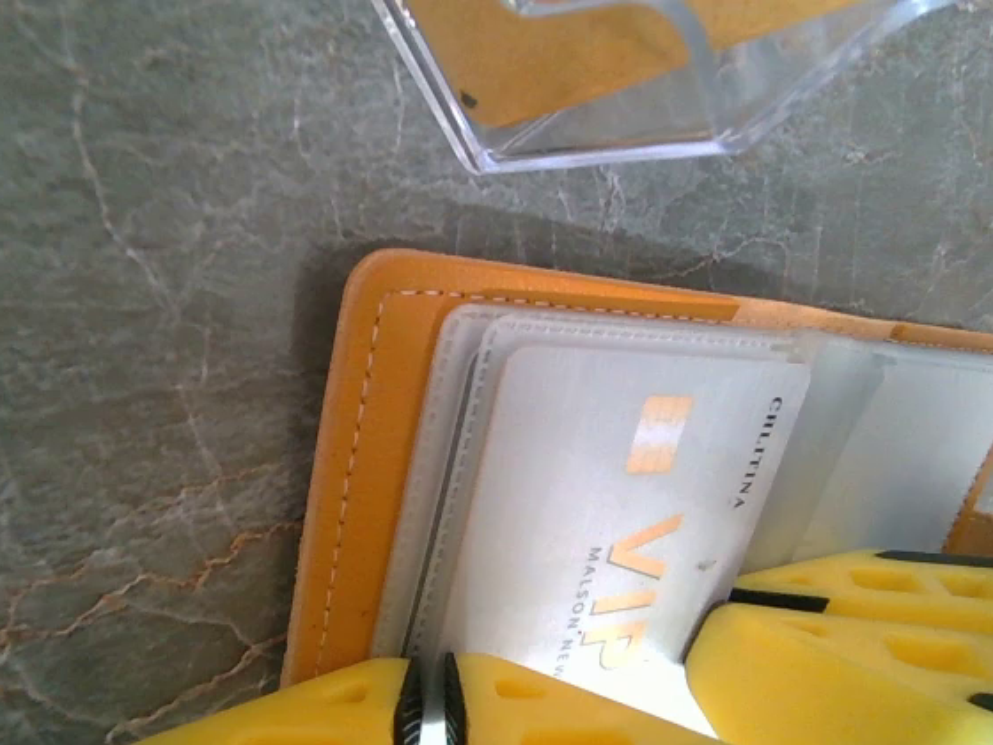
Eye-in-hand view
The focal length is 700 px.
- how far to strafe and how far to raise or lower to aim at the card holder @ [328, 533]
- 0.5 inches to the left; 1.0 inches up.
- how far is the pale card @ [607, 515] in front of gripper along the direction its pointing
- 0.4 inches.
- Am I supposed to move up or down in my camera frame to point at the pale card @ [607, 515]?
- Up.
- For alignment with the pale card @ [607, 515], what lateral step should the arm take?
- 0.9 inches to the right.
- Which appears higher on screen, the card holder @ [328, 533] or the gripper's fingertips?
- The card holder @ [328, 533].
